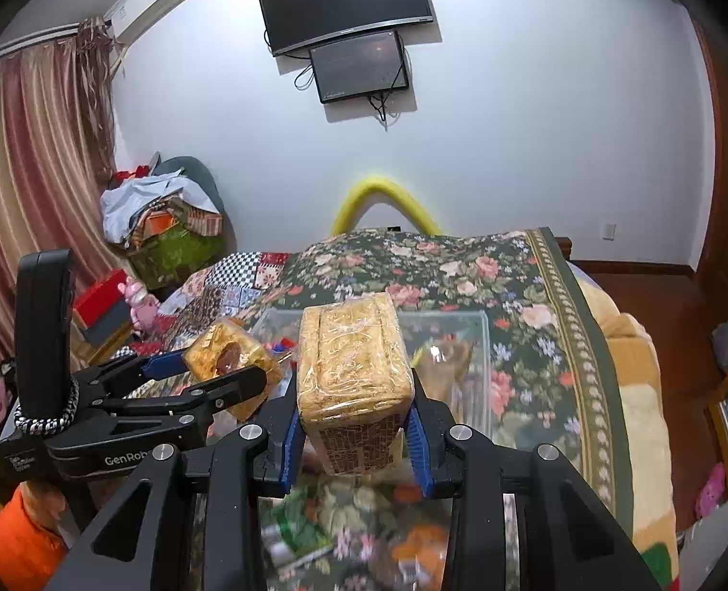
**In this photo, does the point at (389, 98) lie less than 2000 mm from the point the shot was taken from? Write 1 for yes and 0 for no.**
1

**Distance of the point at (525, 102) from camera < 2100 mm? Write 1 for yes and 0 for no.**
1

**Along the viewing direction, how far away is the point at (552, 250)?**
475 mm.

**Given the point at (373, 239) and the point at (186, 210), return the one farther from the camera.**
The point at (186, 210).

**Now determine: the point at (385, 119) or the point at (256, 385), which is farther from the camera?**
The point at (385, 119).

